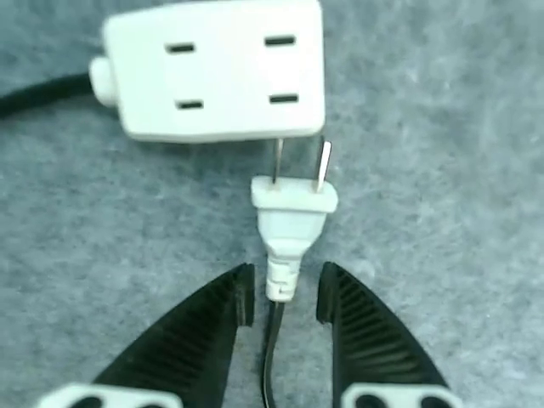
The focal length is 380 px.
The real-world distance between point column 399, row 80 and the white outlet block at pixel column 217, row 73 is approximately 4.9 centimeters.
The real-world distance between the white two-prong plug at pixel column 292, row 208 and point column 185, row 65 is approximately 4.6 centimeters.
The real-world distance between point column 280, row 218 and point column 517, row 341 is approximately 9.7 centimeters.
